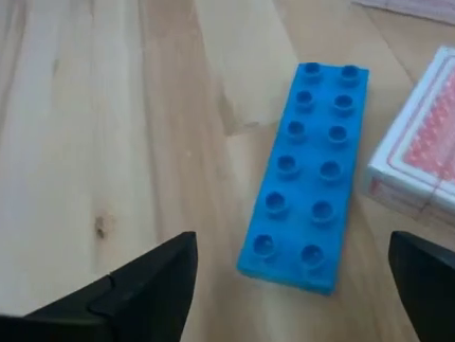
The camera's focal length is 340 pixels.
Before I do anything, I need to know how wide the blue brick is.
1.2 inches.
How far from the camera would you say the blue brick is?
4.4 inches.
